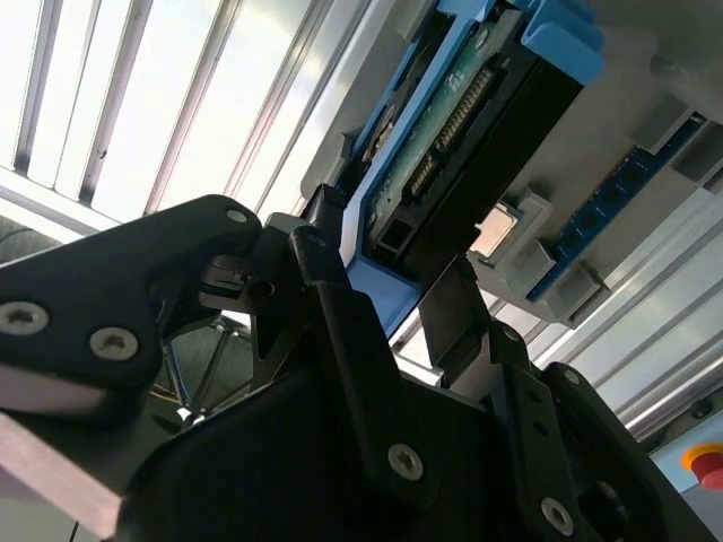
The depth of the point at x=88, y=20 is 23.5 centimetres.
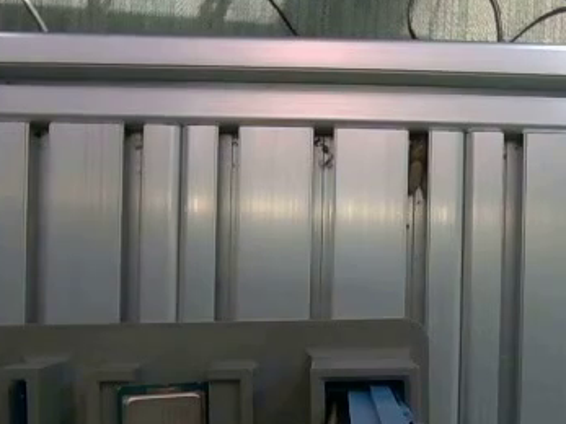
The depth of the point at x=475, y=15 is 114.2 centimetres.
